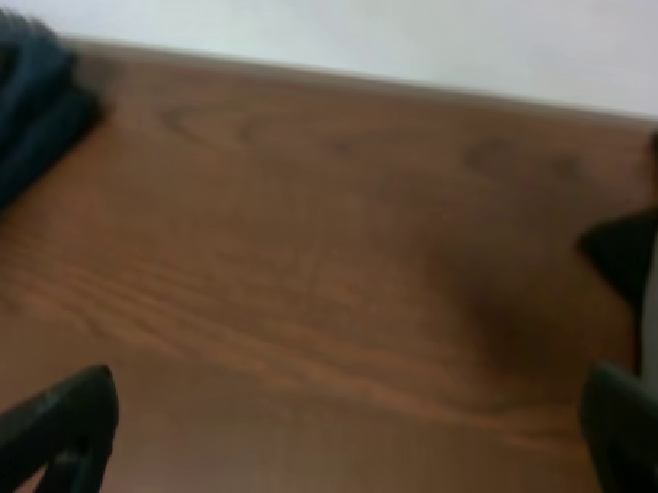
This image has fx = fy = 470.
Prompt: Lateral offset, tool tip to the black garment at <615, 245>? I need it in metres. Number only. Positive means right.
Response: 0.232

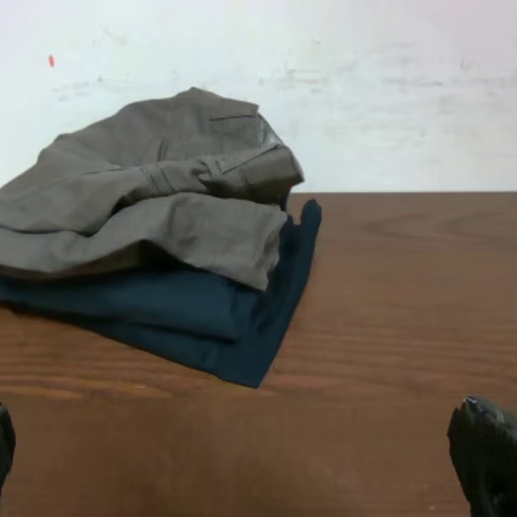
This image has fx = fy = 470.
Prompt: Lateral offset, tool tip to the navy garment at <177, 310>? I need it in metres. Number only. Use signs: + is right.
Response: -0.038

